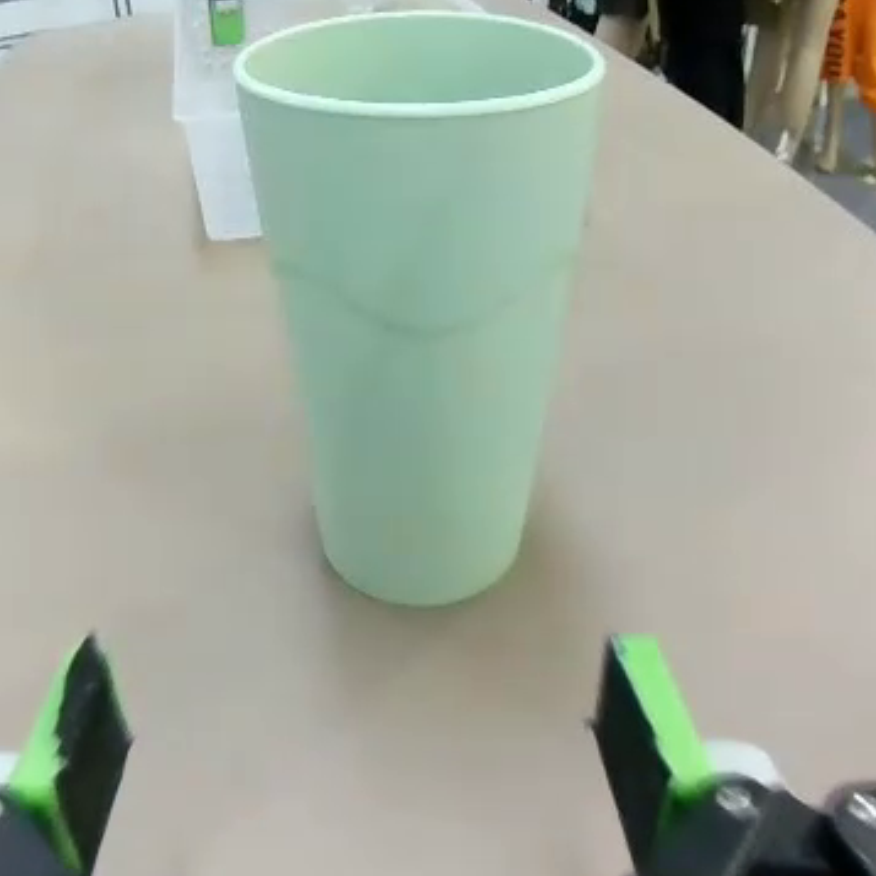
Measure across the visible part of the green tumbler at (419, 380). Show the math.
True span: about 17.1 cm
Endpoints: (419, 13), (419, 604)
Span in the image = 604 - 13 = 591 px
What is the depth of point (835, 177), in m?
2.47
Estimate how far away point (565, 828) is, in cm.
20.3
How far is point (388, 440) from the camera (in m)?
0.22
